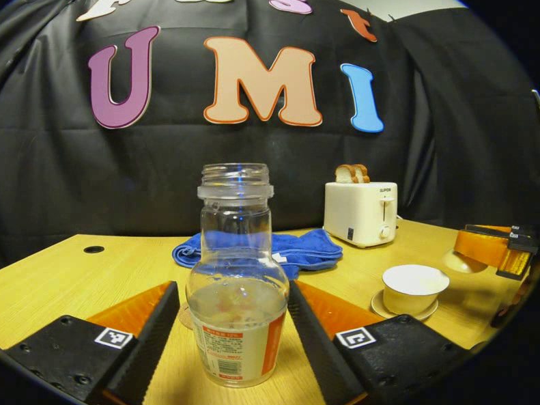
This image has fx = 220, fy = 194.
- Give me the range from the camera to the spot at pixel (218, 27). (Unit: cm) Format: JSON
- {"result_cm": 43.7}
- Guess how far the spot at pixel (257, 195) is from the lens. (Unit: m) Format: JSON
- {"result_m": 0.105}
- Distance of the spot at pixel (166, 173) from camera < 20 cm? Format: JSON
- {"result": false}
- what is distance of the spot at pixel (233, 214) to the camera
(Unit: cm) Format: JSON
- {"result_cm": 10.2}
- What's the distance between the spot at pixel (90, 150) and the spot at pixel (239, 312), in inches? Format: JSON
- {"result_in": 24.2}
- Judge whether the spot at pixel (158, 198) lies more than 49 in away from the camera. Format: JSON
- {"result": false}
